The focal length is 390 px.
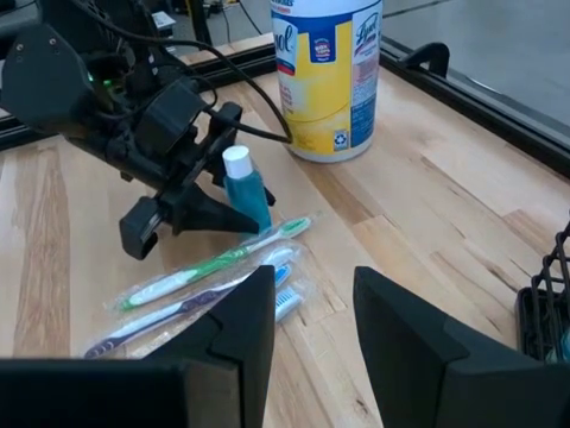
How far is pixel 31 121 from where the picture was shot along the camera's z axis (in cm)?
26.8

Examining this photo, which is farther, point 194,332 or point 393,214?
point 393,214

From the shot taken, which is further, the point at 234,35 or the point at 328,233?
the point at 234,35

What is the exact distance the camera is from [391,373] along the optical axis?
0.256 ft

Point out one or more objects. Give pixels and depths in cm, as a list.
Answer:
- wrapped toothbrushes (220, 268): 34.9 cm

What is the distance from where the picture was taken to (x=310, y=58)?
1.202ft

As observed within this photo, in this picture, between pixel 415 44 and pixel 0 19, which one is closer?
pixel 0 19

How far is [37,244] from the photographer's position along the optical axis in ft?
1.317

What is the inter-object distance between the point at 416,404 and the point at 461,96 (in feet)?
1.668

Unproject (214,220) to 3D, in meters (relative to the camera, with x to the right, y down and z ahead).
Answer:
(-0.064, 0.006, 0.347)

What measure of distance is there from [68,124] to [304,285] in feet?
0.730

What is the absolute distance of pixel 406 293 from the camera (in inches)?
3.33

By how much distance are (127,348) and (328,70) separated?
30.4cm

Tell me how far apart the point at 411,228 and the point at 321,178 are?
4.58 inches

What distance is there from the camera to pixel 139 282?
35.2 centimetres

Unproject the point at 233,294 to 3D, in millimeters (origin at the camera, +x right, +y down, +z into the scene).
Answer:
(-11, 18, 85)

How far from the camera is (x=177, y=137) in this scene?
0.308 meters

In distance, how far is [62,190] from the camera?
0.468 m
